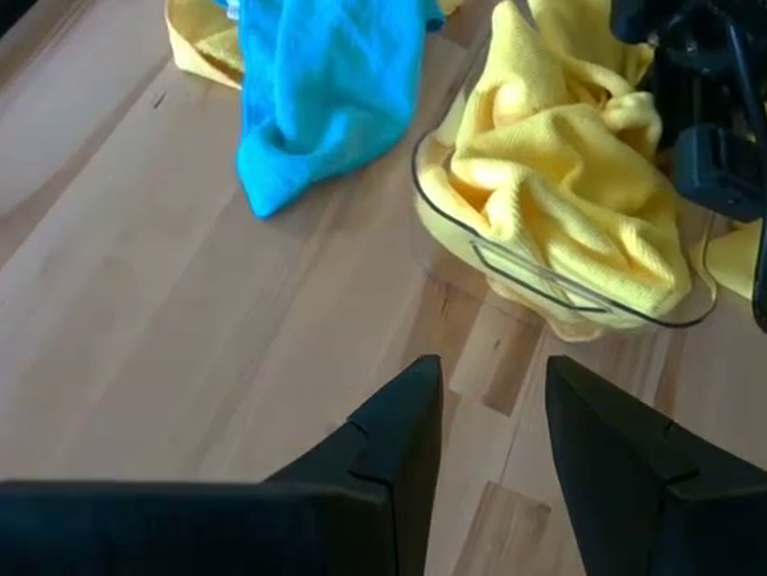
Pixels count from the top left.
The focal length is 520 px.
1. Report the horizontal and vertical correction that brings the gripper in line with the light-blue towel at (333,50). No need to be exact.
left: 9 cm, up: 9 cm
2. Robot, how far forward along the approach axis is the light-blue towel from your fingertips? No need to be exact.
approx. 28 cm
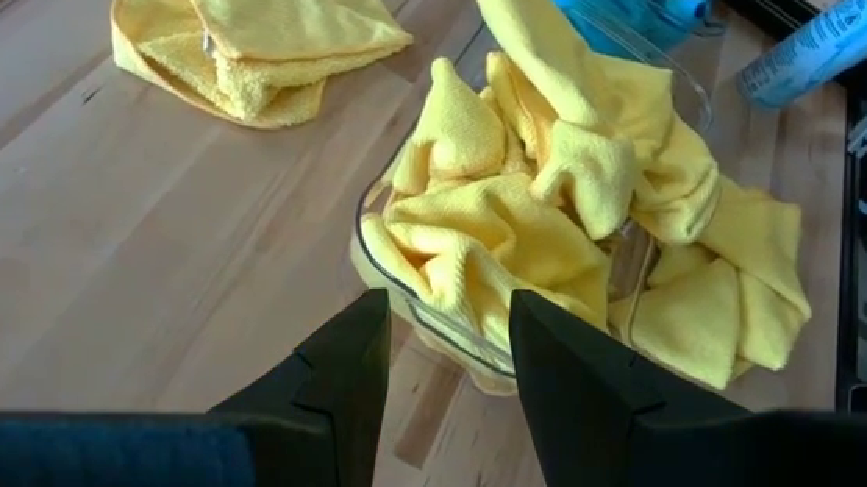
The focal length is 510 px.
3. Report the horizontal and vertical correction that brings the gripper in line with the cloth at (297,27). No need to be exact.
left: 9 cm, up: 7 cm
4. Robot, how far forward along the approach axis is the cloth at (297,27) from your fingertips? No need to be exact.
approx. 30 cm
